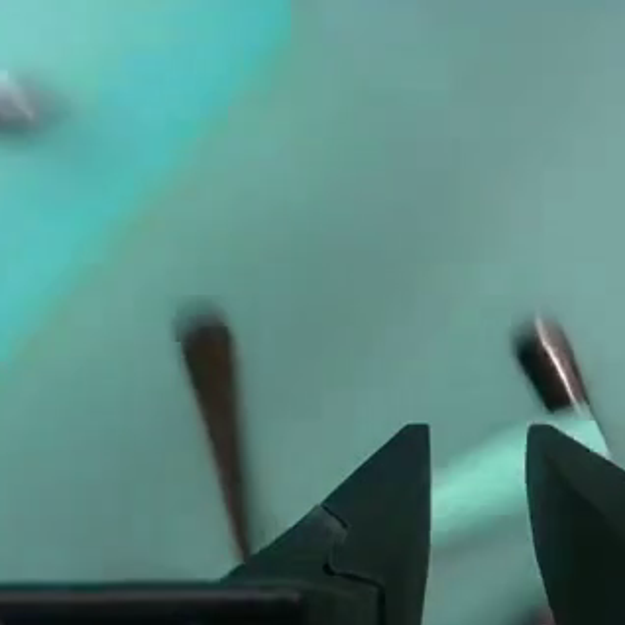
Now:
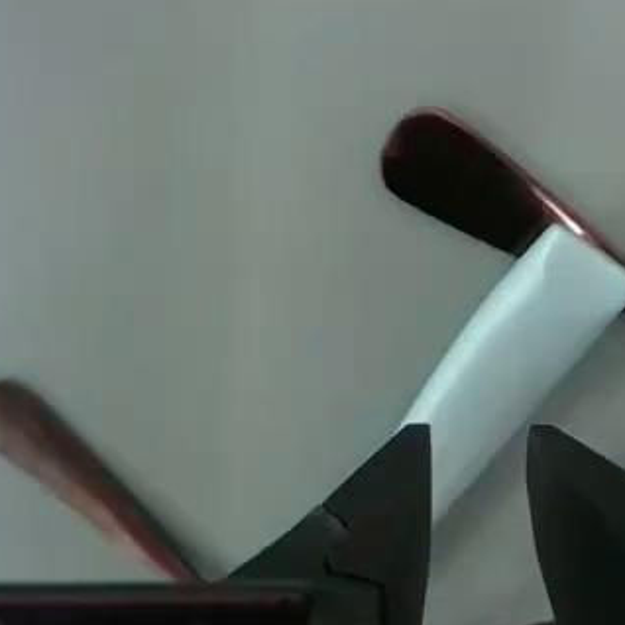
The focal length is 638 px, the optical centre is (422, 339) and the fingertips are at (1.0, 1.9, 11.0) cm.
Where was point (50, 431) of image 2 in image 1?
[214, 381]
